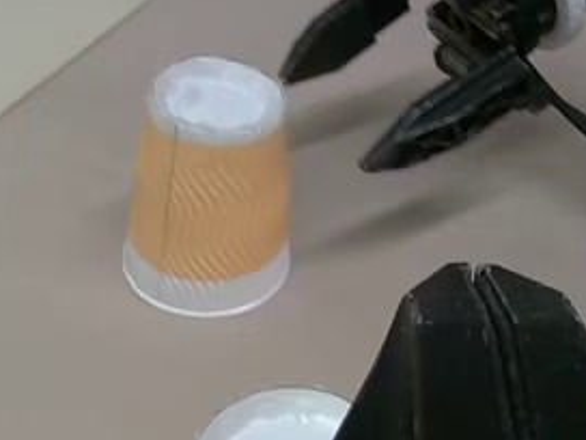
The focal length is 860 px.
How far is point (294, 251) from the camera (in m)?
0.39
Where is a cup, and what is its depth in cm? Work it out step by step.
Pixel: (205, 253)
Edges: (206, 59), (206, 315)
Size in pixels = 315 - 59 = 256 px
Actual size: about 10.3 cm
Depth = focal length * actual size / size in pixels = 860 * 10.3 / 256 = 34.6 cm
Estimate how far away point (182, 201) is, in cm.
31.9
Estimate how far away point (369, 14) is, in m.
0.40
